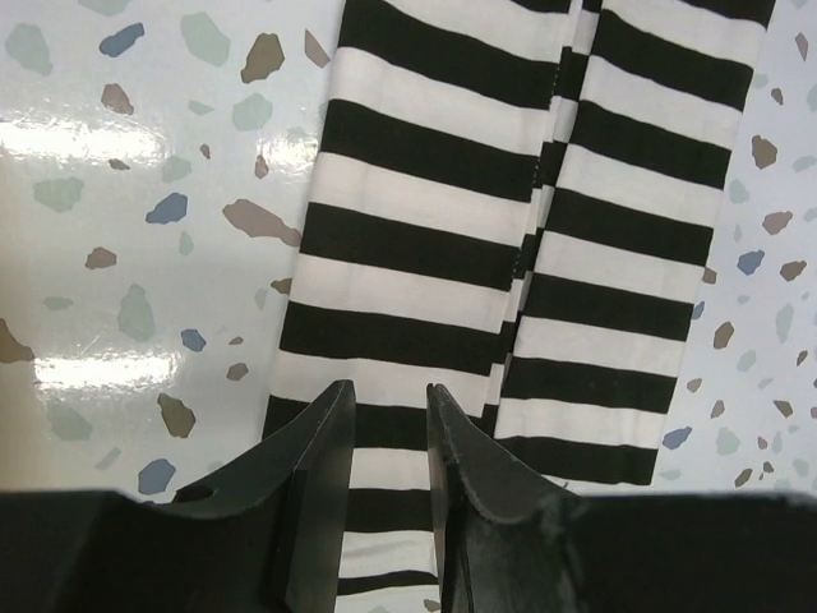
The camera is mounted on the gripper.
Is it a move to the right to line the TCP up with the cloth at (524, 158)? Yes.
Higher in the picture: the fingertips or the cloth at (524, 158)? The cloth at (524, 158).
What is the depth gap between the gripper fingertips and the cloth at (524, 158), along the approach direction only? 11.3 cm.
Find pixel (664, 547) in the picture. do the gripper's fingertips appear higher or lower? Higher.
